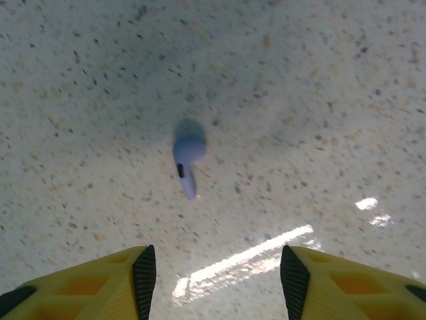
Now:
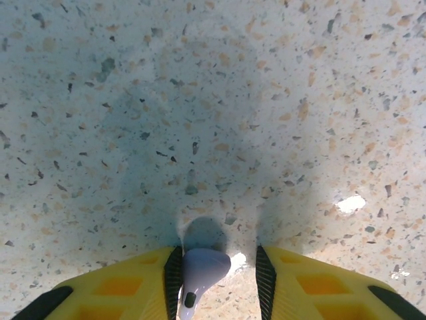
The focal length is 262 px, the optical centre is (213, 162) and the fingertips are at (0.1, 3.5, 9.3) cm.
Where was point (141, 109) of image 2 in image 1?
[161, 39]
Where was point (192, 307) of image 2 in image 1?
[185, 177]
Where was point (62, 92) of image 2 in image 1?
[114, 27]
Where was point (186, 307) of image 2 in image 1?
[180, 177]
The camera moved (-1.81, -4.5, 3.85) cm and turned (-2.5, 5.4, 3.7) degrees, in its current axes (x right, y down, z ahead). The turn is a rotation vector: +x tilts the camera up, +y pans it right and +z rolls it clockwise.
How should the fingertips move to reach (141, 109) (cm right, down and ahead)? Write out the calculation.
Match in image 1: (161, 39)
Lens distortion: small
Without the rotation = (161, 39) rotated by (2.5, -5.4, -3.7) degrees = (125, 26)
Parallax in y = 26 - 109 = -83 px
Pixels from centre = 26 - 162 = -136 px
Depth = (focal length * move down - pixels from centre * move ahead) / parallax = (262 * (-4.5) - (-136) * 3.85) / (-83) = (-1179 - (-523.6)) / (-83) = -655.4 / (-83) = 7.9 cm
Right of the camera = (x - centre x) * depth / focal length = (141 - 213) * 7.9 / 262 = -2.2 cm
Down from the camera = (y - centre y) * depth / focal length = (109 - 162) * 7.9 / 262 = -1.6 cm
Offset = (right, down, depth) - fingertips = (-2.2, -1.6, 7.9) - (0.1, 3.5, 9.3) = (-2.3, -5.1, -1.4) cm
Between the fingers? no
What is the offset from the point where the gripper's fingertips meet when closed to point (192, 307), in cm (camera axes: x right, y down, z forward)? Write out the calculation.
Match in image 1: (185, 177)
Lens distortion: small
Without the rotation = (185, 177) rotated by (2.5, -5.4, -3.7) degrees = (160, 168)
Parallax in y = 168 - 307 = -139 px
Pixels from centre = 168 - 162 = 6 px
Depth = (focal length * move down - pixels from centre * move ahead) / parallax = (262 * (-4.5) - 6 * 3.85) / (-139) = (-1179 - 23.1) / (-139) = -1202.1 / (-139) = 8.6 cm
Right of the camera = (x - centre x) * depth / focal length = (192 - 213) * 8.6 / 262 = -0.7 cm
Down from the camera = (y - centre y) * depth / focal length = (307 - 162) * 8.6 / 262 = 4.8 cm
Offset = (right, down, depth) - fingertips = (-0.7, 4.8, 8.6) - (0.1, 3.5, 9.3) = (-0.8, 1.3, -0.7) cm
Between the fingers? yes
